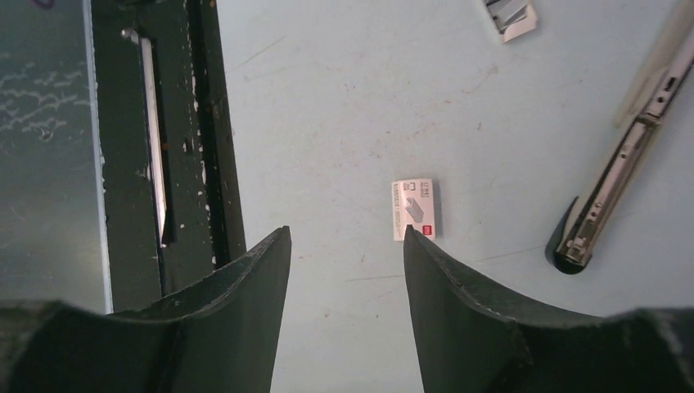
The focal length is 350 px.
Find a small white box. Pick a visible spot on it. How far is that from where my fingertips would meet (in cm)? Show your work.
Where the fingertips would meet: pixel (346, 236), depth ~ 14.9 cm
Small white box: pixel (412, 191), depth ~ 31.3 cm
Forward = object depth - fingertip depth = 31.3 - 14.9 = 16.4 cm
Right of the fingertips ~ 5.7 cm
Down from the fingertips ~ -2.1 cm
Distance = sqrt(forward**2 + right**2 + down**2) = sqrt(16.4**2 + 5.7**2 + (-2.1)**2) = 17.5 cm
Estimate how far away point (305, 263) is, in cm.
34.1
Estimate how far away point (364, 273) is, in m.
0.331
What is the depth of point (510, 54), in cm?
33.0
